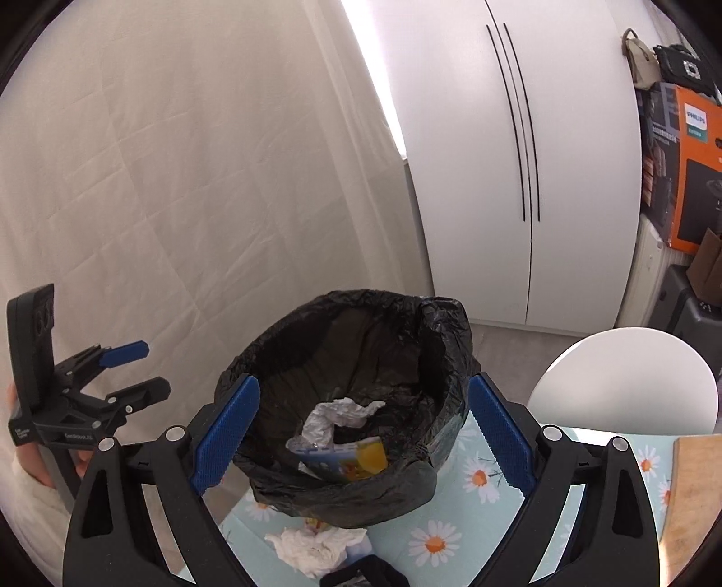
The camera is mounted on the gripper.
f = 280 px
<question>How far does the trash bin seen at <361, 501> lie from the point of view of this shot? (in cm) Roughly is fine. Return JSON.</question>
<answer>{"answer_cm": 16}</answer>
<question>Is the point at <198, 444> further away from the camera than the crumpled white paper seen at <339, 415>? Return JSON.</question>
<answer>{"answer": false}</answer>
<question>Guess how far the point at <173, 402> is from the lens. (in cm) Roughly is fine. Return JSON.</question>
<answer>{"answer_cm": 41}</answer>
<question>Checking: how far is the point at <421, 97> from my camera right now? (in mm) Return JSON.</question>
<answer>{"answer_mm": 834}</answer>
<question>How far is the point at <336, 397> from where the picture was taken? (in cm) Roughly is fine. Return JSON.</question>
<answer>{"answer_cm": 40}</answer>
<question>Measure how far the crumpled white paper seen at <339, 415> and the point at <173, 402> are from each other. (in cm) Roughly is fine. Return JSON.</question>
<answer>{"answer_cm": 34}</answer>
